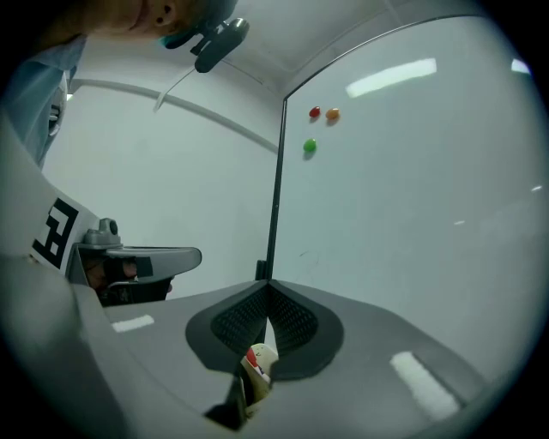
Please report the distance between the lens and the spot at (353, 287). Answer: 125 mm
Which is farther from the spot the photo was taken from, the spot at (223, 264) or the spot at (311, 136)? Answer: the spot at (223, 264)
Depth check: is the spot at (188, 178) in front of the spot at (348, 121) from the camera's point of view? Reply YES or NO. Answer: NO
